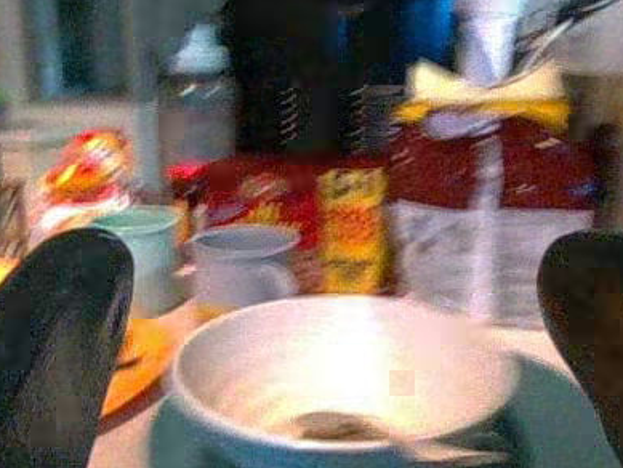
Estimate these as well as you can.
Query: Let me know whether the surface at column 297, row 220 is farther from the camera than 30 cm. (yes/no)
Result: yes
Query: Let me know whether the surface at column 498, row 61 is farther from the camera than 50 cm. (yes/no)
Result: yes
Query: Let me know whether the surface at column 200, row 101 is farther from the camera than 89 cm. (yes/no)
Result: no
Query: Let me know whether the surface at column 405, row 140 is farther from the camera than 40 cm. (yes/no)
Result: yes
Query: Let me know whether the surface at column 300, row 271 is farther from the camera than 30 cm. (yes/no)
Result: yes
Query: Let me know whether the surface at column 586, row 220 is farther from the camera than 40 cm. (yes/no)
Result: yes
